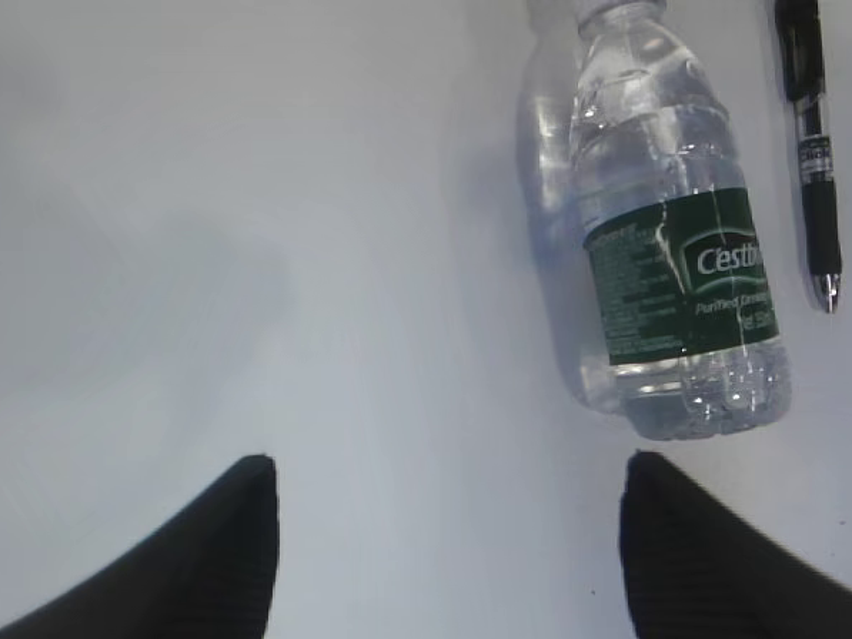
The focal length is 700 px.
**Verify: TCP axis passes within 4.3 cm of the bottle @ x=690, y=321. Reply YES or NO.**
NO

**With respect to the gripper, is the pen @ x=817, y=174 located on the left or on the right?**
right

**Moving forward 30 cm along where it's aimed, does the hand stay short of the bottle @ x=690, y=321? Reply YES or NO.**
NO

**Relative to the claw's center line in the wrist camera, how far up or down is the pen @ x=817, y=174?**
up by 2.4 cm

